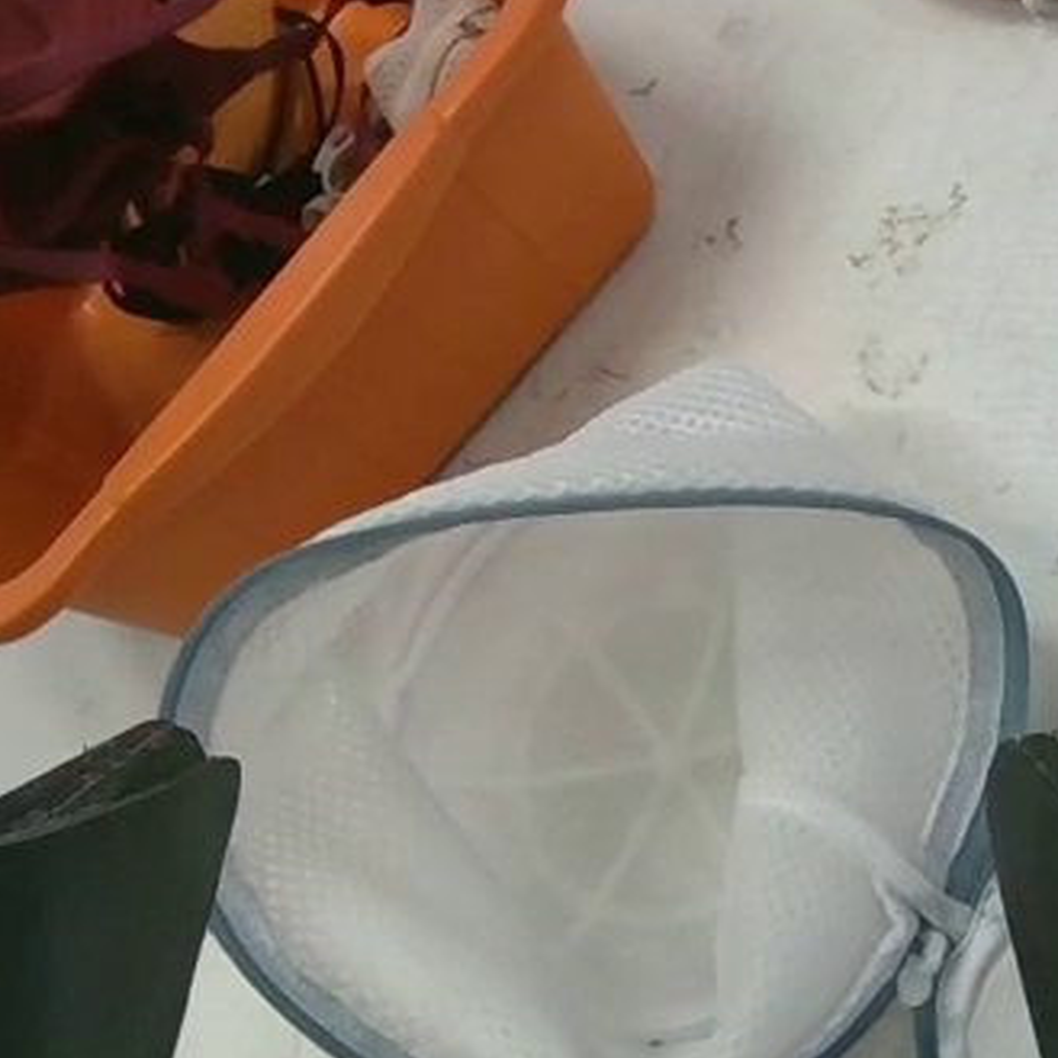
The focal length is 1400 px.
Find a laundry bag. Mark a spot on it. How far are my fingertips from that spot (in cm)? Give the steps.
Where the fingertips would meet: pixel (601, 745), depth ≈ 14.9 cm
Laundry bag: pixel (615, 696), depth ≈ 39.8 cm
Forward = object depth - fingertip depth = 39.8 - 14.9 = 24.9 cm
Right of the fingertips ≈ -0.1 cm
Down from the fingertips ≈ 1.6 cm
Total distance = √(forward² + right² + down²) = √(24.9² + (-0.1)² + 1.6²) = 25.0 cm
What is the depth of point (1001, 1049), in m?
0.29
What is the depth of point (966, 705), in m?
0.31
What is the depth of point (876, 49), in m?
0.45
